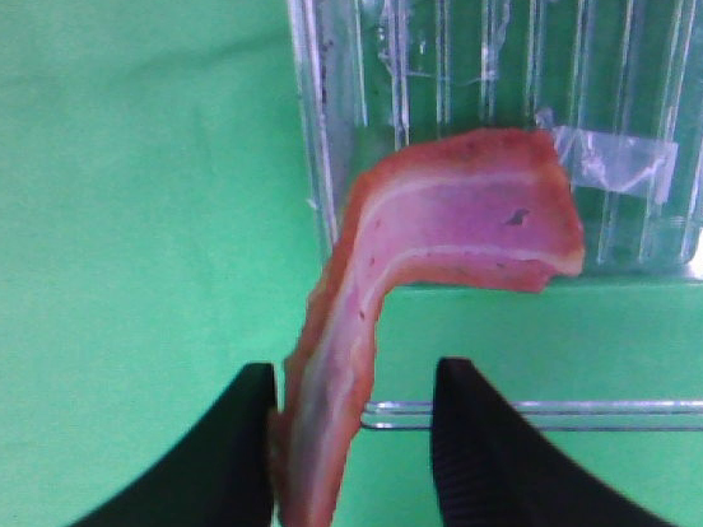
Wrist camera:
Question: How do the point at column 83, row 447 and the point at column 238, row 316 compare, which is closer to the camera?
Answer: point at column 238, row 316

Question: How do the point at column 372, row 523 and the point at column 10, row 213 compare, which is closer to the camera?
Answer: point at column 10, row 213

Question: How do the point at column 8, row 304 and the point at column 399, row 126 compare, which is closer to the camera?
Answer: point at column 399, row 126

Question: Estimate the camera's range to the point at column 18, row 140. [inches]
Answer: 7.1

